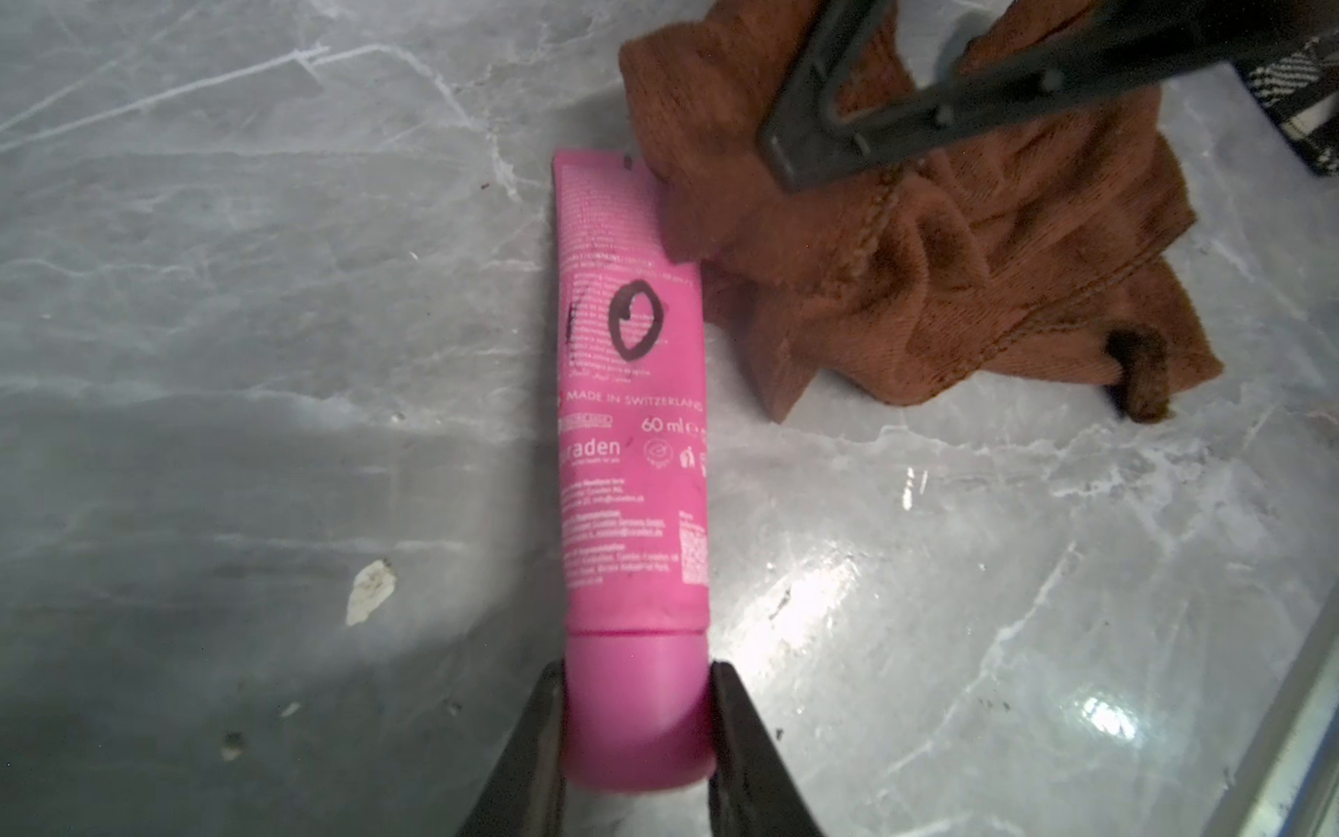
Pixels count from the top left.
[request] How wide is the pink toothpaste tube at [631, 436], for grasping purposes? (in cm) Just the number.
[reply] 3.2
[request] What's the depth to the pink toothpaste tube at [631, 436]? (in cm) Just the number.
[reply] 10.1
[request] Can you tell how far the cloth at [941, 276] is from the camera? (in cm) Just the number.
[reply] 14.5
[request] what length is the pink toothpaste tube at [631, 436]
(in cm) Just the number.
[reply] 13.3
